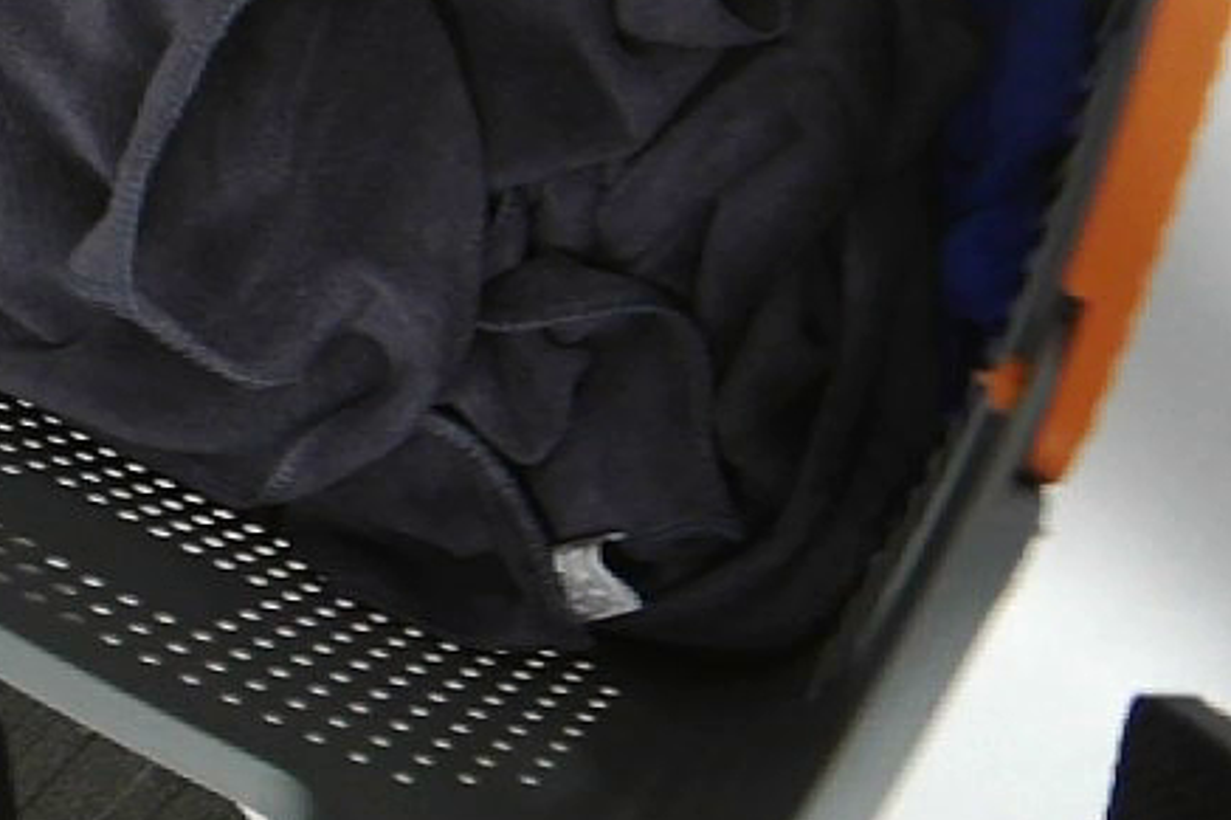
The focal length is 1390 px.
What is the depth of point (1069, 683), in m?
0.374
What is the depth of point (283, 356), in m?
0.322
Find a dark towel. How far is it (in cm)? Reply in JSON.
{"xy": [438, 181], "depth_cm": 31.6}
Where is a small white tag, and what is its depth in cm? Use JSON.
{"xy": [595, 590], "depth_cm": 35.1}
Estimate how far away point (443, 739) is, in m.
0.305
